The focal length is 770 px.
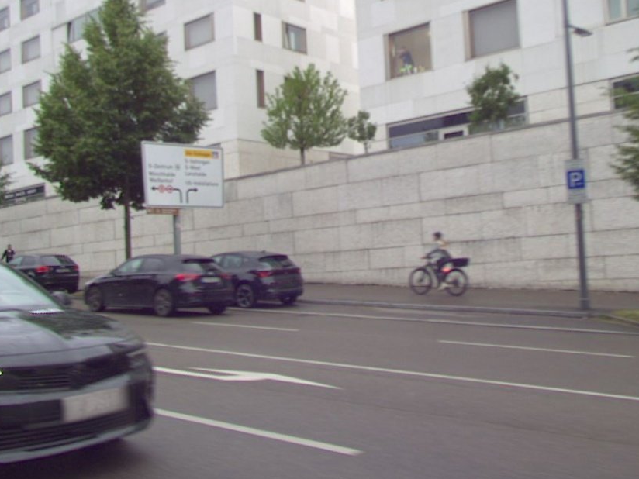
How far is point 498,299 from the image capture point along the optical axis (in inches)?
823

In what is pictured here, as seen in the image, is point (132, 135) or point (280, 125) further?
point (280, 125)

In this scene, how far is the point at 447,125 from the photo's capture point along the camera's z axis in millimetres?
30326

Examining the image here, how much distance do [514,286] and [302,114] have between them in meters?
15.5

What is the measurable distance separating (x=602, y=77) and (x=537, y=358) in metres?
18.5

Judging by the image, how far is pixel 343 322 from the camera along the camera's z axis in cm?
1711

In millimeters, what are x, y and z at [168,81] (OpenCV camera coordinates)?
(-4868, -4967, 25120)

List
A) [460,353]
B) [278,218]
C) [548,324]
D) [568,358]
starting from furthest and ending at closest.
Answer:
1. [278,218]
2. [548,324]
3. [460,353]
4. [568,358]

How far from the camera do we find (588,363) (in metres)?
9.85

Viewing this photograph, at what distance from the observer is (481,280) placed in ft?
78.3

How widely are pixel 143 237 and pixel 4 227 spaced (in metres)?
12.7

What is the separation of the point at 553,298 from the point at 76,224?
25.8 meters

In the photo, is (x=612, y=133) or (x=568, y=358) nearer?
(x=568, y=358)

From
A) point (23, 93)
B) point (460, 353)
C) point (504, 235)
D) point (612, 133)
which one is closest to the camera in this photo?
point (460, 353)

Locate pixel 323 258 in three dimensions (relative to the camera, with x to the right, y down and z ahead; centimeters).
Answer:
(16, 67, 2810)

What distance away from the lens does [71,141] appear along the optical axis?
2441 cm

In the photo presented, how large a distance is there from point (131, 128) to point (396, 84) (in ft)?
38.5

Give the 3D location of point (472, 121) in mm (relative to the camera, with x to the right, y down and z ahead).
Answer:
(4955, -3724, 24845)

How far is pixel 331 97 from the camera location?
119 ft

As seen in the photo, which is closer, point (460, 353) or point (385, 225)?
point (460, 353)

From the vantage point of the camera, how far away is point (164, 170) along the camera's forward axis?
24.4 metres

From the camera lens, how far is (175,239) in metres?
33.7

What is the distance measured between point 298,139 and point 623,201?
17998mm
